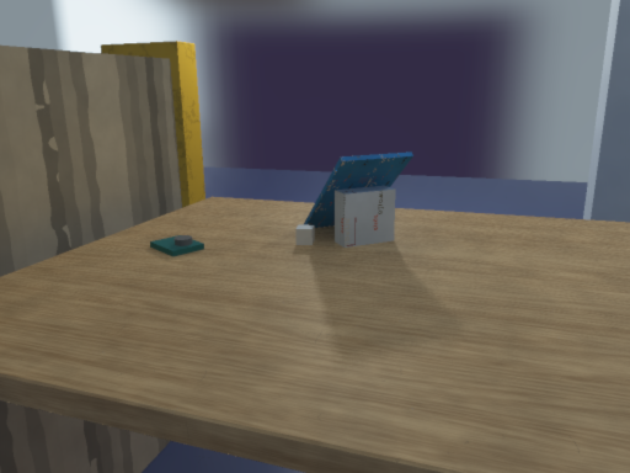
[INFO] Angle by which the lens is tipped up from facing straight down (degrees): 74
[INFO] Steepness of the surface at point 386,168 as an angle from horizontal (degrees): 42
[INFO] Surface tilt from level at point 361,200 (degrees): 89
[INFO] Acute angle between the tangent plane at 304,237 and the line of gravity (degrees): 0
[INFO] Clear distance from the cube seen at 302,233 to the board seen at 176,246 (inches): 5.8
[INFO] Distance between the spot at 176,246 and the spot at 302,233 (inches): 7.9
